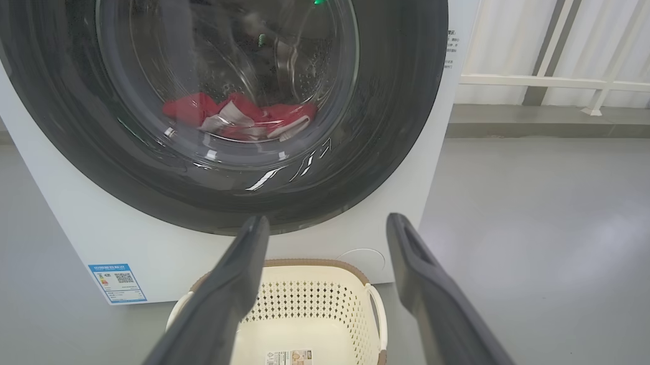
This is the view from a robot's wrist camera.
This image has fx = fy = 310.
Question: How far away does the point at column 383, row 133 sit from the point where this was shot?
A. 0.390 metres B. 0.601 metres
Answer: A. 0.390 metres

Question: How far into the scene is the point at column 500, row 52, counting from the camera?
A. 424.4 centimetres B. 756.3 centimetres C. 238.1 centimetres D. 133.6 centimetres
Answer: D. 133.6 centimetres

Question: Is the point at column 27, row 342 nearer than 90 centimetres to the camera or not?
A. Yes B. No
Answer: A. Yes

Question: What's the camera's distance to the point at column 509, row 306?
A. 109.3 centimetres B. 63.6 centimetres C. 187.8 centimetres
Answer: B. 63.6 centimetres

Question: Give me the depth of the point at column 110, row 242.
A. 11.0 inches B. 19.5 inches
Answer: B. 19.5 inches

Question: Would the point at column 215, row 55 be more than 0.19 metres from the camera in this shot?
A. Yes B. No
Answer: A. Yes

